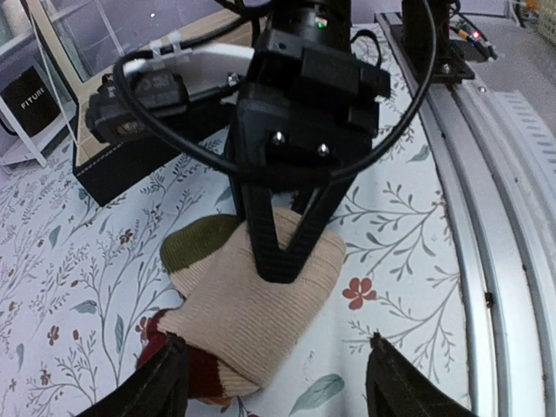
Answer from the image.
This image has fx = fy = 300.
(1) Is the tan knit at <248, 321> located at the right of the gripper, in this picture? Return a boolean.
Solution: False
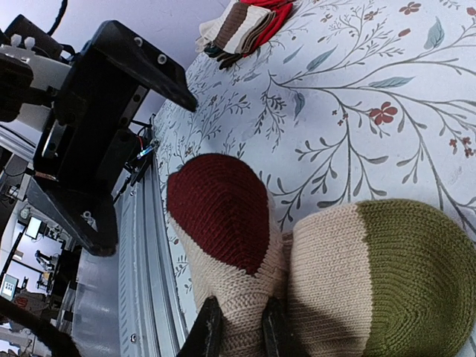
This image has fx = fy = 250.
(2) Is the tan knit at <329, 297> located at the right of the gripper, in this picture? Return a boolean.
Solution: True
